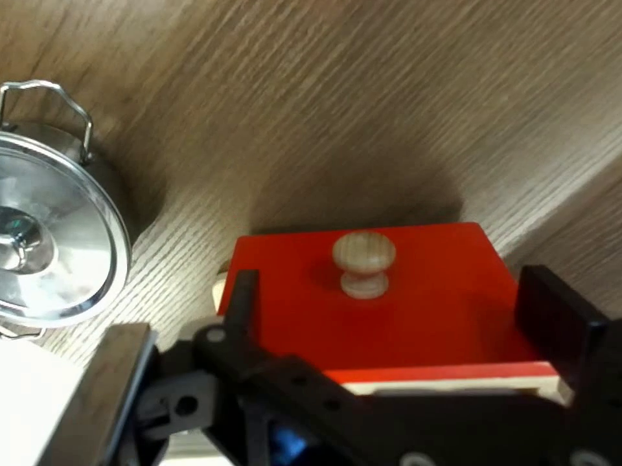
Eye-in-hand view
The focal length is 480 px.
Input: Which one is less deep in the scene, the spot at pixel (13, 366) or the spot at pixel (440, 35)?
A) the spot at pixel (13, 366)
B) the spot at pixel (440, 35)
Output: B
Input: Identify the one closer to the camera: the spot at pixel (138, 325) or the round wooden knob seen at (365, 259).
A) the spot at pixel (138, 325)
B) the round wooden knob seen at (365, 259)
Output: A
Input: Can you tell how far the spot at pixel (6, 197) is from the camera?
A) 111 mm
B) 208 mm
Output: B
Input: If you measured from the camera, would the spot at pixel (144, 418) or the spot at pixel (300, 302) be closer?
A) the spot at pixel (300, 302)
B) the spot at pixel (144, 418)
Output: B
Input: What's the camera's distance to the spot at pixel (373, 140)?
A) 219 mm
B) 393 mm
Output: A
